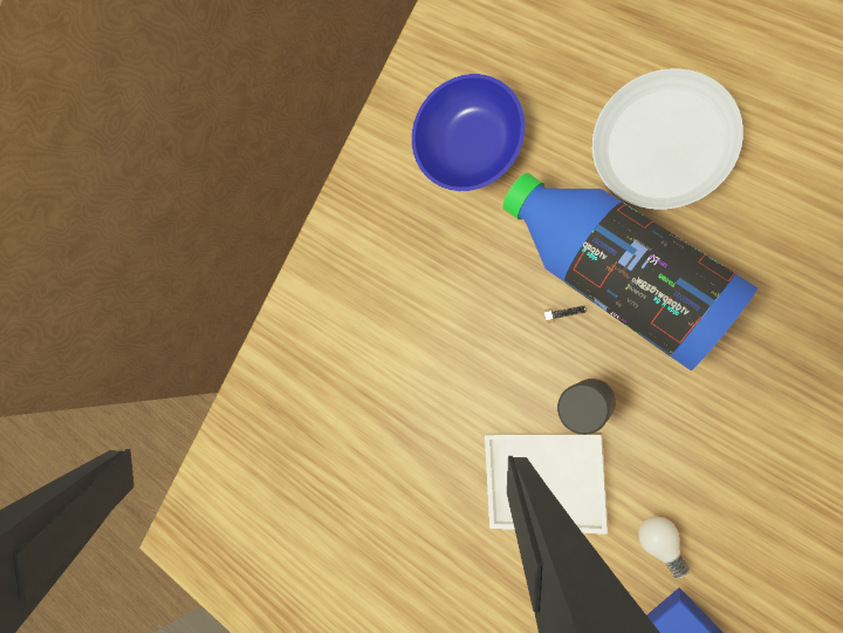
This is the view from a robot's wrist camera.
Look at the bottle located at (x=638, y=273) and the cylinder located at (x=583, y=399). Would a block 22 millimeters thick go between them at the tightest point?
Yes
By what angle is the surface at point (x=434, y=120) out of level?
50°
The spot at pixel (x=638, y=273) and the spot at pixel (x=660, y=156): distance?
106 millimeters
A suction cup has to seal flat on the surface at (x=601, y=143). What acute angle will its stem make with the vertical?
53°
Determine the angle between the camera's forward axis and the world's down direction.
21°
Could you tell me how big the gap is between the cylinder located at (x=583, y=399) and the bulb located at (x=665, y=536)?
68 millimeters
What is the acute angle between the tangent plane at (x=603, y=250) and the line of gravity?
86°
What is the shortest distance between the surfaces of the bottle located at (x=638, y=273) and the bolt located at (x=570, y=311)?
13 millimeters
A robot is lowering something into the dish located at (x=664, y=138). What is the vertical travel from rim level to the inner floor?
12 millimeters
